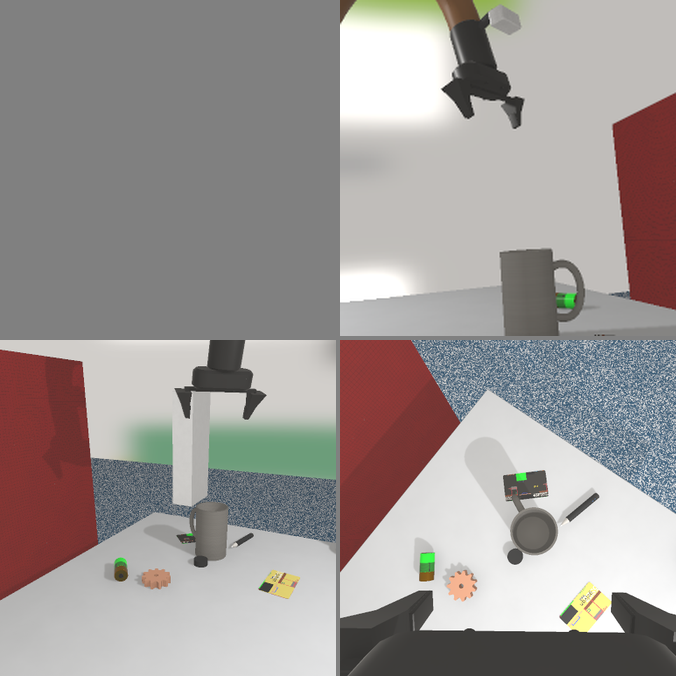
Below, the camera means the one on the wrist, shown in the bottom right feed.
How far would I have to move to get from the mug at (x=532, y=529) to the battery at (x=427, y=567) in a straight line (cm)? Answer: I'd say 20.6 cm.
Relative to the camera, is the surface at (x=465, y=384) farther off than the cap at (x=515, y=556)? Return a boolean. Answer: True
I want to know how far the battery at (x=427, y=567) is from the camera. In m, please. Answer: That's 0.406 m.
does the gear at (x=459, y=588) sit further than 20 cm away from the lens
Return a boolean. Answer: True
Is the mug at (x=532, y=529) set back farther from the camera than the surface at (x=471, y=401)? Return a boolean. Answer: False
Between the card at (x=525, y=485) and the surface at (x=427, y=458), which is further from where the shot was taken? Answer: The more distant is the surface at (x=427, y=458).
